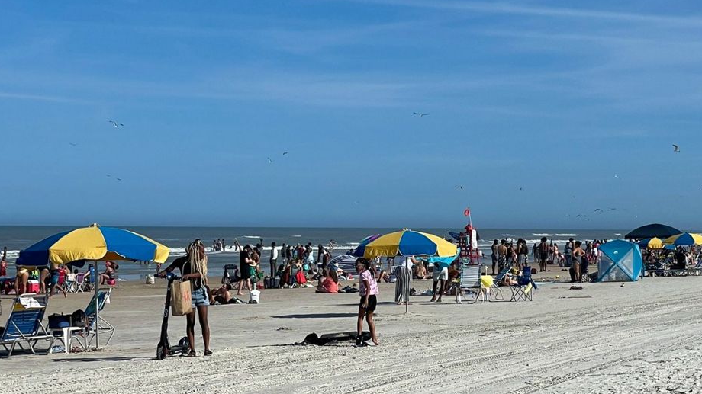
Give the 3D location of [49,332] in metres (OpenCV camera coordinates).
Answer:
(-3.98, 1.80, 12.62)

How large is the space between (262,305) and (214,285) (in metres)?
10.9

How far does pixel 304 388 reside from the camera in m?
9.24

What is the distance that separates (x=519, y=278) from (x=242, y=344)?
409 inches

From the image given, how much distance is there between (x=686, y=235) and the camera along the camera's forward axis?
120 feet

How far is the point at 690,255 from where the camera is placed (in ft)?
129

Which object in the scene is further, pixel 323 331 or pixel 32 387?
pixel 323 331

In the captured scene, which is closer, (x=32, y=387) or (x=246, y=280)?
(x=32, y=387)

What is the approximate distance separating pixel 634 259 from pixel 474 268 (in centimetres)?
987

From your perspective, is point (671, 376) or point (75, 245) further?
point (75, 245)

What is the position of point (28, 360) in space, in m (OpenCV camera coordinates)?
(-4.02, 2.04, 11.89)

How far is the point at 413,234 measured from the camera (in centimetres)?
1736

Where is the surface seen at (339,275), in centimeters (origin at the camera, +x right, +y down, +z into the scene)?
(-38, 256, 3098)

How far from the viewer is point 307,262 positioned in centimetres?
3549

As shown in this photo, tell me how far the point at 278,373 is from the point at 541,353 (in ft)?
11.4

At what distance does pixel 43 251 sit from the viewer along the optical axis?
11758mm

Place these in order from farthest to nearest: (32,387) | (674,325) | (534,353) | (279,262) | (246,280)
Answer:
1. (279,262)
2. (246,280)
3. (674,325)
4. (534,353)
5. (32,387)

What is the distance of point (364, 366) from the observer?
1073 cm

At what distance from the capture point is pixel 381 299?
22.4 metres

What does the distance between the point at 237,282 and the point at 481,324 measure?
12.3 meters

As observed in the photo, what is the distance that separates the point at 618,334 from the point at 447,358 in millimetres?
3658

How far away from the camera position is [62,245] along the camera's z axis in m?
11.8

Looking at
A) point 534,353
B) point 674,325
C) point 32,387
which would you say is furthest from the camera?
point 674,325
